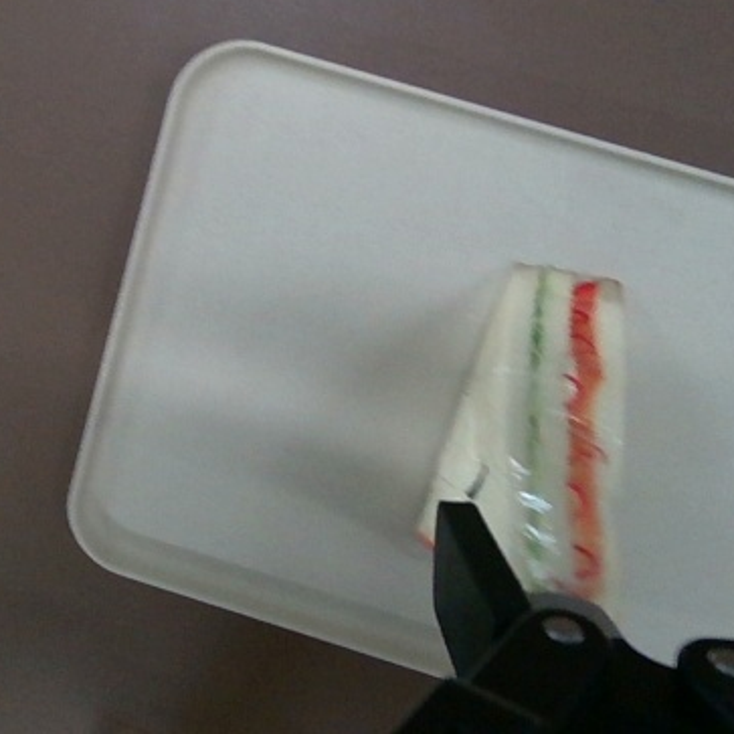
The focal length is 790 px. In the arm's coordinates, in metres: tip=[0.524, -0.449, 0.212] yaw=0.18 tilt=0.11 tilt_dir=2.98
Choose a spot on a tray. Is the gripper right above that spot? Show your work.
Tray: pixel (284, 310)
Going straight down, the gripper lands at: (287, 313)
Error right in the picture ~ -0.001 m
Error up in the picture ~ 0.001 m
Picture right, in the arm's axes = (cos(yaw), sin(yaw)) = (cos(0.18), sin(0.18)) = (0.984, 0.179)
Picture up, in the arm's axes = (-sin(yaw), cos(yaw)) = (-0.179, 0.984)
Move = error right * picture right + error up * picture up = -0.001 * (0.984, 0.179) + 0.001 * (-0.179, 0.984) = (-0.001, 0.001) m
Target = tip + move = (0.524, -0.449) + (-0.001, 0.001) = (0.523, -0.448) m
Length of the move = sqrt((-0.001)**2 + 0.001**2) = 0.001 m
Lined up (within 0.02 m)? 0.001 < 0.02, so yes
